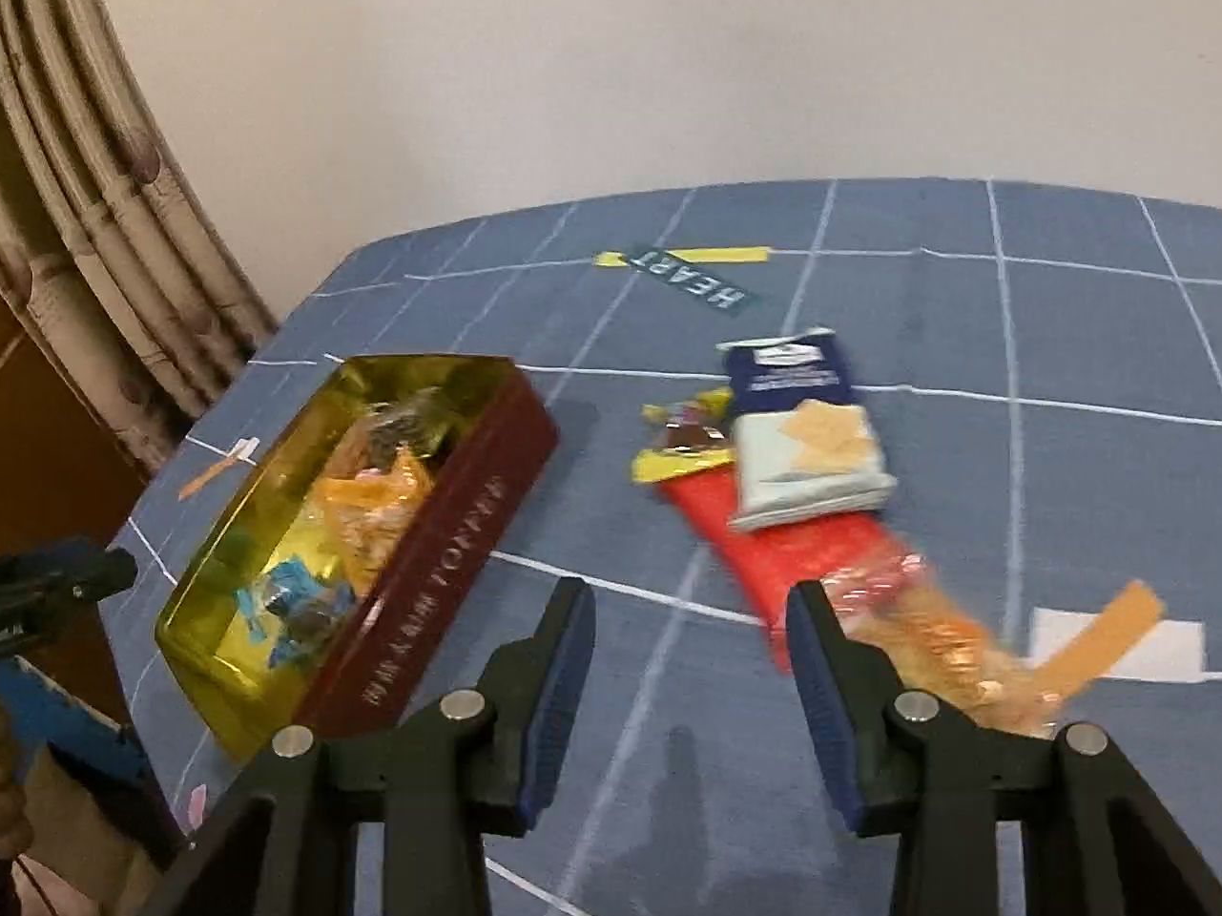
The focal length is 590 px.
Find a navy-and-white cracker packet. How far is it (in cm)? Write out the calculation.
Position in the image: (806, 447)
Opposite edges: (733, 437), (867, 415)
Apparent size = sqrt((867 - 733)^2 + (437 - 415)^2) = 136 px
True size ≈ 5.6 cm
Depth = focal length * true size / apparent size = 590 * 5.6 / 136 = 24.3 cm
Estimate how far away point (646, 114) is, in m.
0.455
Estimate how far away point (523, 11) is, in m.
0.404
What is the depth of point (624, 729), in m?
0.194
